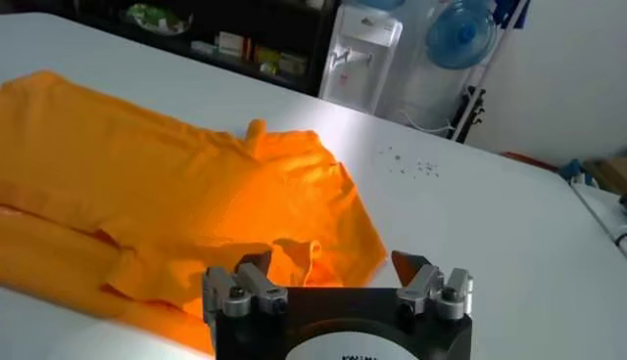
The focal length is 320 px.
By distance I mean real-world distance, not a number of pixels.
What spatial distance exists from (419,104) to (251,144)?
5.410 feet

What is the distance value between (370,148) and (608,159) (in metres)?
2.005

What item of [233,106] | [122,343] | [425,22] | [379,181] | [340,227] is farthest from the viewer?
[425,22]

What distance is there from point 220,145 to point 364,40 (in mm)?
1210

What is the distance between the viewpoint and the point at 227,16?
6.126 feet

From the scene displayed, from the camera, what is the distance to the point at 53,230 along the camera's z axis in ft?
0.936

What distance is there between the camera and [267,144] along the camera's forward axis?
47.4cm

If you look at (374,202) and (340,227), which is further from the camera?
(374,202)

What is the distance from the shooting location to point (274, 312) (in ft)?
0.485

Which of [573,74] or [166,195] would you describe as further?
[573,74]

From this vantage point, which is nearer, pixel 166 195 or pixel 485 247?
pixel 166 195

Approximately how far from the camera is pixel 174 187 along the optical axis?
1.201 feet

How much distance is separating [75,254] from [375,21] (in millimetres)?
1444

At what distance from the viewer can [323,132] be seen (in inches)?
22.08

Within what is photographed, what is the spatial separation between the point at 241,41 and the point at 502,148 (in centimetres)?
169.1

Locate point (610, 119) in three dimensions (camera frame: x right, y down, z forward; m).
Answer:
(1.613, -0.339, 1.749)

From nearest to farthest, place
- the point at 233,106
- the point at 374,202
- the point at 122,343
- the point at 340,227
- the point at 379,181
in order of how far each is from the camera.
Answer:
the point at 122,343
the point at 340,227
the point at 374,202
the point at 379,181
the point at 233,106

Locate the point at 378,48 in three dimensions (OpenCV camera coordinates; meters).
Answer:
(0.281, -0.609, 1.463)

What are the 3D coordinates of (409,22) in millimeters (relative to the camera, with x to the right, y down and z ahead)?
(448, -766, 1542)

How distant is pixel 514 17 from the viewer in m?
1.300

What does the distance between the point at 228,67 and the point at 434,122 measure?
123.5cm

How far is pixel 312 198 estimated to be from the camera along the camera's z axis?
1.333 feet

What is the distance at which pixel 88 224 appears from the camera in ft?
0.976
